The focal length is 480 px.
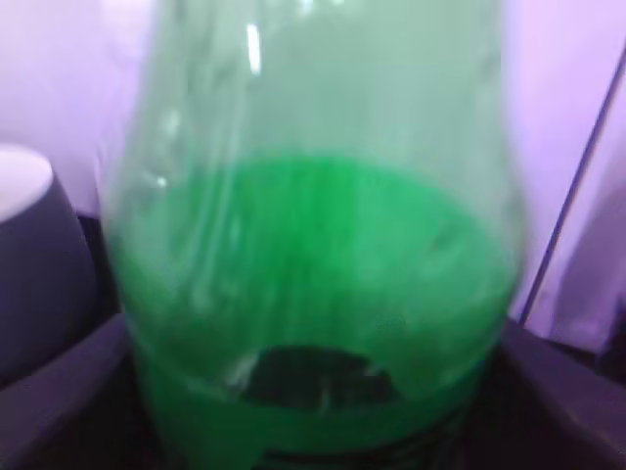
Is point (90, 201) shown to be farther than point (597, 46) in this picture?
Yes

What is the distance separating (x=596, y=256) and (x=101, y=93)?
0.28 meters

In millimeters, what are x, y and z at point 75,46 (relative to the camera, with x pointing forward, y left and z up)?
(269, 133, 95)

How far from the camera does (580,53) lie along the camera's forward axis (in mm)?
193

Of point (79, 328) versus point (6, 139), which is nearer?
point (79, 328)

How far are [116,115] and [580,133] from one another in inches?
9.88

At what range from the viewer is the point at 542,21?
19.0 cm

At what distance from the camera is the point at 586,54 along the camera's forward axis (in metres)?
0.19

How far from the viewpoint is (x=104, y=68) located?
0.27m

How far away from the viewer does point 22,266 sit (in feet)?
0.64

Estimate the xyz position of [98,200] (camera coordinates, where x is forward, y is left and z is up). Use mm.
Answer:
(328, 147, 11)

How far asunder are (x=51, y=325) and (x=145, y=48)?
15.0cm

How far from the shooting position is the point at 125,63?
26.9cm

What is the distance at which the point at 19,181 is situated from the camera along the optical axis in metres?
0.20

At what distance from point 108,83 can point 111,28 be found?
0.112 feet

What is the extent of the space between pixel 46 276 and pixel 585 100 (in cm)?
24.0

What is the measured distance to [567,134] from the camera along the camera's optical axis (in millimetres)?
216

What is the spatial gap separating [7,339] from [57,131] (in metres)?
0.16

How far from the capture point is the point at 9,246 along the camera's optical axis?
18.8cm

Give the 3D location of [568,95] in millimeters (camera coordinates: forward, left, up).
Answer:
(205, -107, 51)
